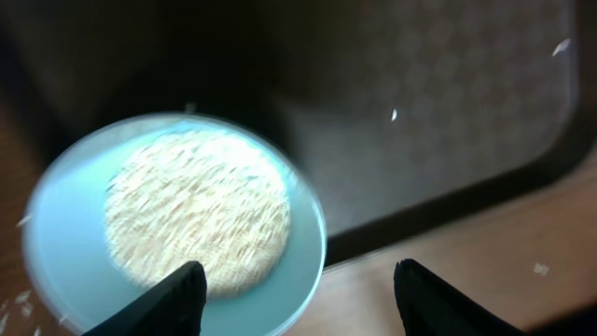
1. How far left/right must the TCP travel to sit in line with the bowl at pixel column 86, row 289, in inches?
Left: 3.8 inches.
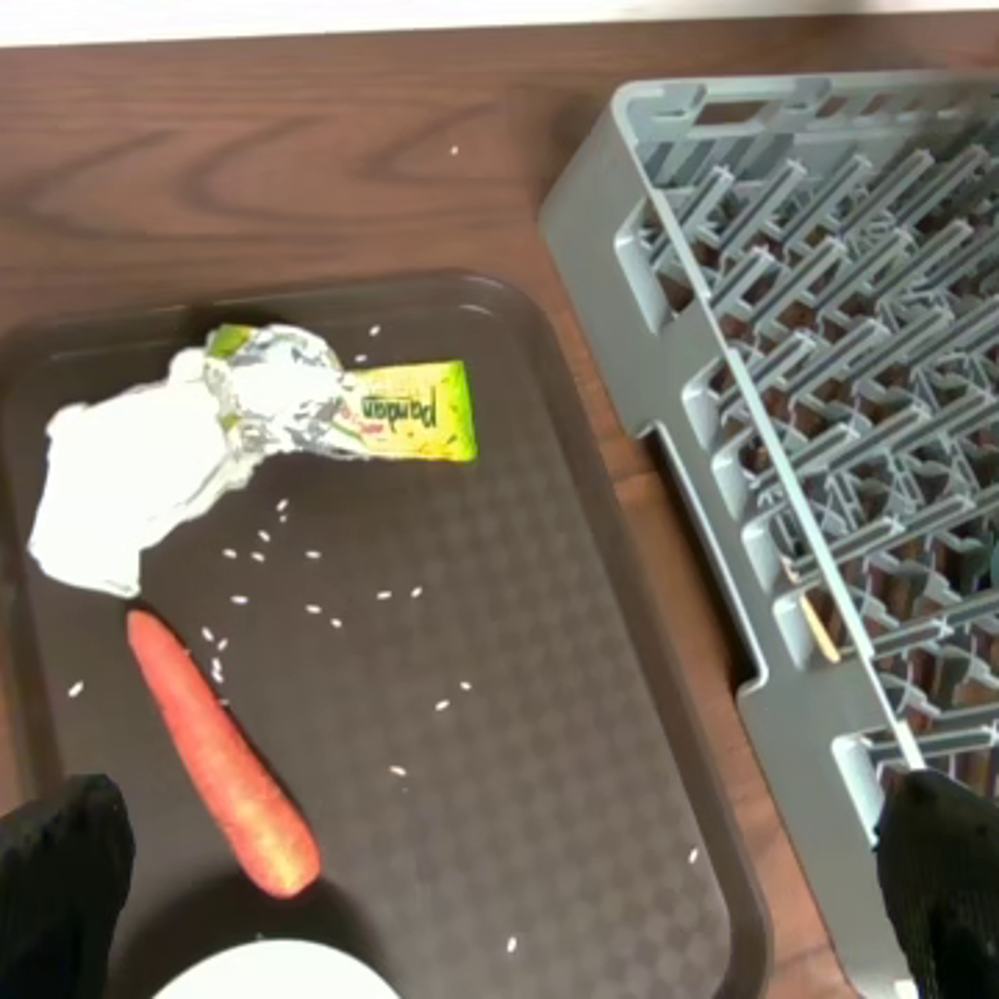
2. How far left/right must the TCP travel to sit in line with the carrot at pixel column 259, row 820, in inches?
Left: 4.0 inches.
